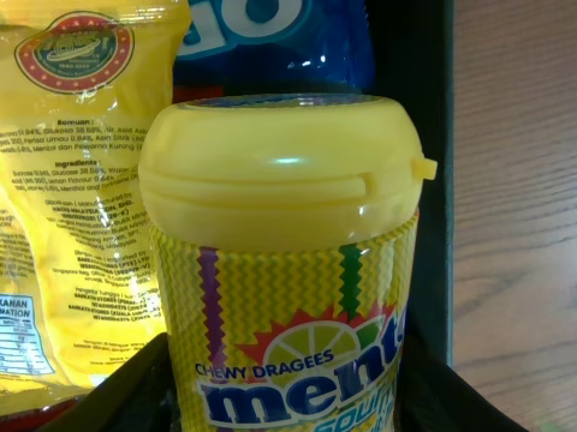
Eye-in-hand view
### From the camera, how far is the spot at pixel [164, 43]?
~110 mm.

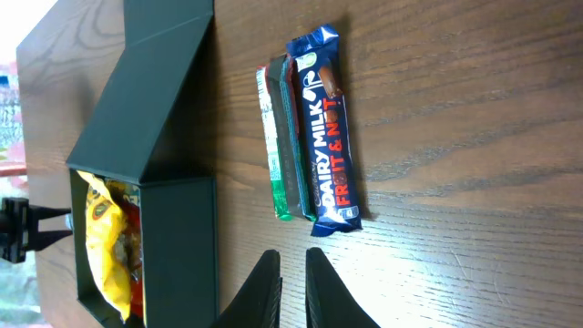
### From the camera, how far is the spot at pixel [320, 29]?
~203 mm.

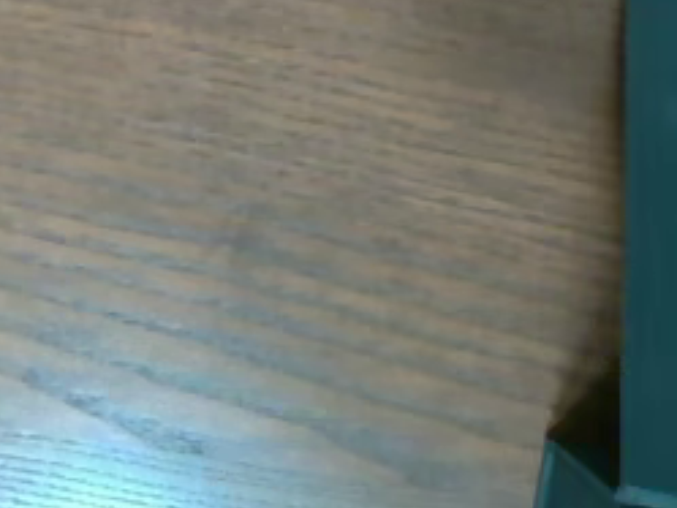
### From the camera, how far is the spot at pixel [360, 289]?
~301 mm.

